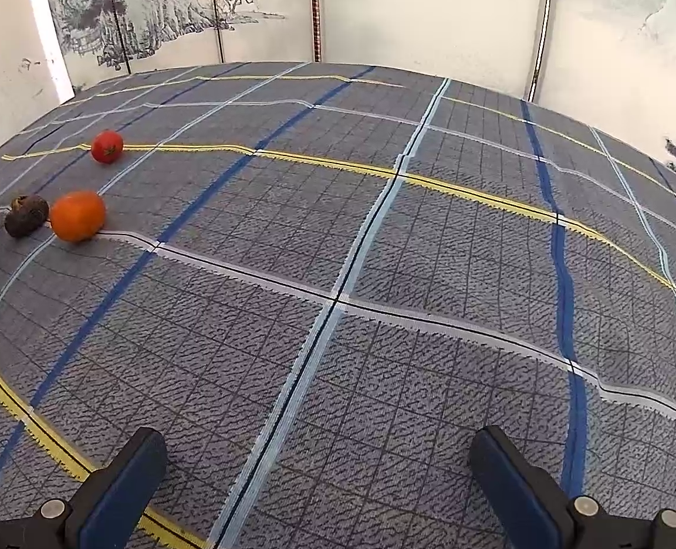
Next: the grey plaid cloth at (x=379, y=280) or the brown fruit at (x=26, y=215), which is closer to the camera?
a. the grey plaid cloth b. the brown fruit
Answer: a
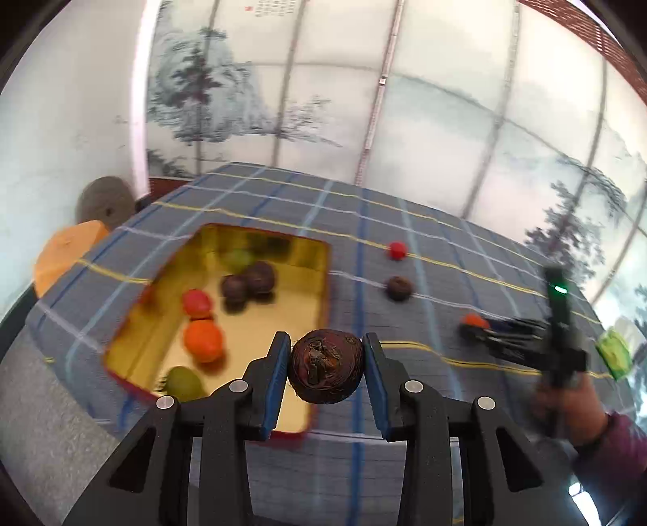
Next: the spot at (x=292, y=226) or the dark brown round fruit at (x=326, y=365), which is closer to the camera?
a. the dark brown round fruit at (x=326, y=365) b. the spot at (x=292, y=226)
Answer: a
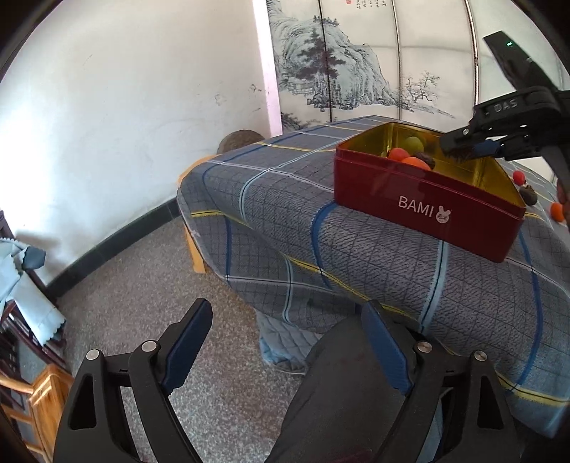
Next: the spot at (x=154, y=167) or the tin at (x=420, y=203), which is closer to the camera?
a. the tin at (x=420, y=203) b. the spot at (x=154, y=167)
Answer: a
